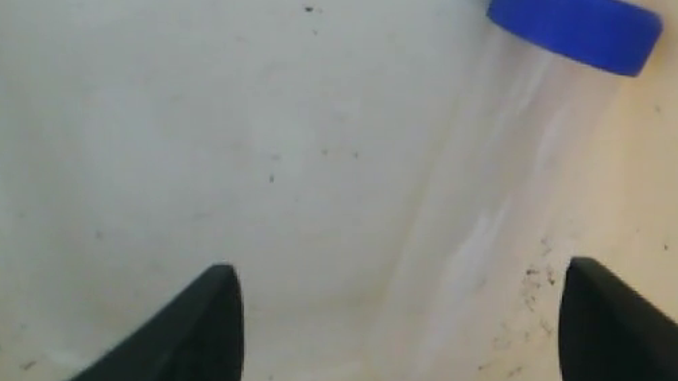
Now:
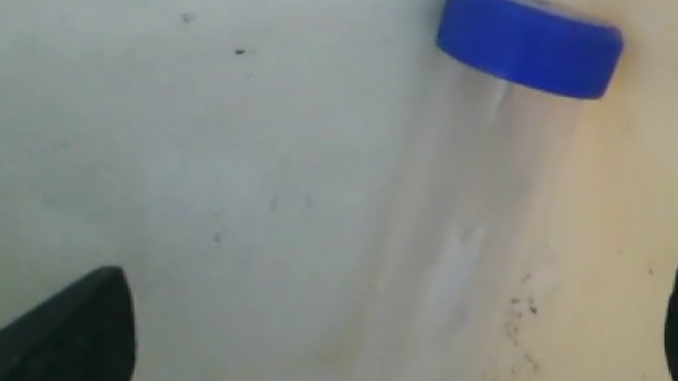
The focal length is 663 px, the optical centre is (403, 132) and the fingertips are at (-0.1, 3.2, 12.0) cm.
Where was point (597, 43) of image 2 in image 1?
[638, 23]
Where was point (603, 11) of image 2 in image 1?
out of view
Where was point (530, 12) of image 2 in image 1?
out of view
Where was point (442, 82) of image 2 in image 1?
[489, 52]
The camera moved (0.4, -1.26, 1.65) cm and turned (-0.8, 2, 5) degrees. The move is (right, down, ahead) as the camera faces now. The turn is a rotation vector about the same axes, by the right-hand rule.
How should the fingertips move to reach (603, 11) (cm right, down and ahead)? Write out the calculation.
In image 1: out of view, so can't triangulate
Depth by eye ≈ 12.8 cm
Right of the camera = (x - centre x) · depth / focal length = (603 - 403) · 12.8 / 663 = 3.9 cm
Down from the camera = (y - centre y) · depth / focal length = (11 - 132) · 12.8 / 663 = -2.3 cm
From the fingertips = (right, down, depth) - fingertips = (3.9, -2.3, 12.8) - (-0.1, 3.2, 12.0) = (4.0, -5.5, 0.8) cm
Would closing now pinch that exact spot? no
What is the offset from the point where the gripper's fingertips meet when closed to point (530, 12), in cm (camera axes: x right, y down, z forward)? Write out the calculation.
In image 1: out of view, so can't triangulate
Depth by eye ≈ 11.3 cm
Right of the camera = (x - centre x) · depth / focal length = (530 - 403) · 11.3 / 663 = 2.2 cm
Down from the camera = (y - centre y) · depth / focal length = (12 - 132) · 11.3 / 663 = -2.0 cm
From the fingertips = (right, down, depth) - fingertips = (2.2, -2.0, 11.3) - (-0.1, 3.2, 12.0) = (2.3, -5.2, -0.7) cm
Would closing now pinch that exact spot? no
